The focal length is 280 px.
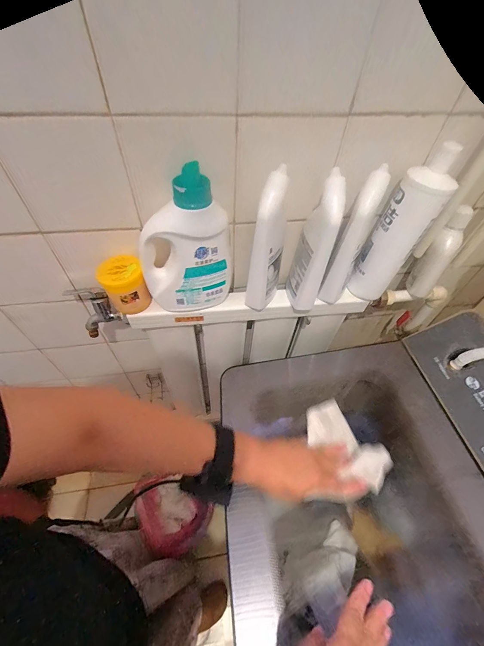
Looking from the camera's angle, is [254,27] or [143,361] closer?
[254,27]

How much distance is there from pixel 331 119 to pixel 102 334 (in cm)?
62.6

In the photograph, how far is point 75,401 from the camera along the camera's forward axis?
29.7 cm

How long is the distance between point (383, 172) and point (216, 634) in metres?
1.48

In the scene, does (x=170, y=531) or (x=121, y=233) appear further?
(x=170, y=531)

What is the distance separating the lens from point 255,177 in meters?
0.43

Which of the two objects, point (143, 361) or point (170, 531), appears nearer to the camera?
point (143, 361)

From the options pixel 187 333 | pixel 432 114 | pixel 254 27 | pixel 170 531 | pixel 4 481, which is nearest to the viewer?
pixel 4 481

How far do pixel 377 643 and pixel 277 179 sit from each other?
54.2 cm

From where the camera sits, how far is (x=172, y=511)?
3.235 ft

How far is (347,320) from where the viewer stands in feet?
2.54

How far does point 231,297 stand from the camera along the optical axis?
0.57 m

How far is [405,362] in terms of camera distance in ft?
2.51

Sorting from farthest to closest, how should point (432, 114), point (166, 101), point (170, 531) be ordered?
1. point (170, 531)
2. point (166, 101)
3. point (432, 114)

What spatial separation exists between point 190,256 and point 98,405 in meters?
0.25

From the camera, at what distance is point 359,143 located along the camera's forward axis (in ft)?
1.34

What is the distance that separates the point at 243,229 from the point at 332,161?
6.89 inches

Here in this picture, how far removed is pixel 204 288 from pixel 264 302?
0.387 feet

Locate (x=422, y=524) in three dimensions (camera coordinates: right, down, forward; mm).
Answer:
(426, 476, 656)

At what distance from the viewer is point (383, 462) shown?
1.362ft

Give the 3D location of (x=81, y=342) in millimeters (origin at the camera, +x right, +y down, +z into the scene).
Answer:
(-402, 48, 694)

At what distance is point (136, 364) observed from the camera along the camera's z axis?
2.637 ft

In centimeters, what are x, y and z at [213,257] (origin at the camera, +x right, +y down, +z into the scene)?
(-4.6, -10.7, 45.9)
